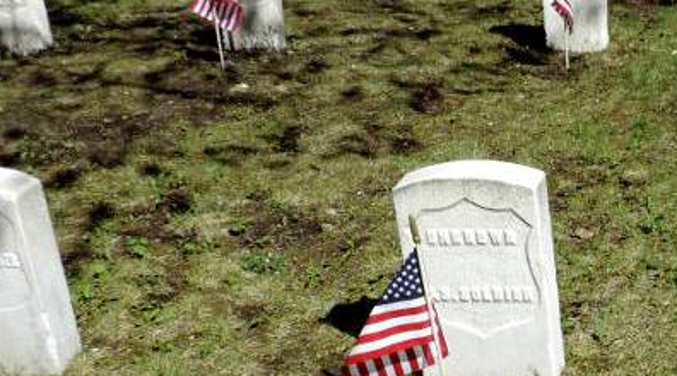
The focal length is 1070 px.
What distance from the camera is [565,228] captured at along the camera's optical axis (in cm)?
723

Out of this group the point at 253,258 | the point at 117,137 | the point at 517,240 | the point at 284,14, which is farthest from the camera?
the point at 284,14

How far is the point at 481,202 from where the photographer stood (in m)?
5.34

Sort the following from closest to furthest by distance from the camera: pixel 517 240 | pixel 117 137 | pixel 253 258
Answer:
pixel 517 240
pixel 253 258
pixel 117 137

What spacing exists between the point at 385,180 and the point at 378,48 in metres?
2.97

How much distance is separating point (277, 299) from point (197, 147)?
246cm

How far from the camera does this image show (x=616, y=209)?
24.2 feet

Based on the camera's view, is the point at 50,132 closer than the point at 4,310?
No

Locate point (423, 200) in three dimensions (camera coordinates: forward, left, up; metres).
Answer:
(5.44, -0.43, -0.07)

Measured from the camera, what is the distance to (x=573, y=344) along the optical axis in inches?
237

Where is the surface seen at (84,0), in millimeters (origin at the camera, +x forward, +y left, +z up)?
(12830, 2904, 2185)

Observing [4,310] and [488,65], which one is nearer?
[4,310]

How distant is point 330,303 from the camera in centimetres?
676

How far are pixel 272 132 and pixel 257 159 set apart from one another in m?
0.52

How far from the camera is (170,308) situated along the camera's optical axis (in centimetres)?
692

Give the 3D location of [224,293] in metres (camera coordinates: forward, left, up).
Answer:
(7.02, 0.70, -0.65)

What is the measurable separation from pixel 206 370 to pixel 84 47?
19.3ft

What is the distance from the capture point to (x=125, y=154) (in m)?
8.93

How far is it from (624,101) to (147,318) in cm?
449

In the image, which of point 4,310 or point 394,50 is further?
point 394,50

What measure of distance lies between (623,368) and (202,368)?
2.35 meters

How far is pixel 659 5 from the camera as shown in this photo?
440 inches

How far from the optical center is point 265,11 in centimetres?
1052
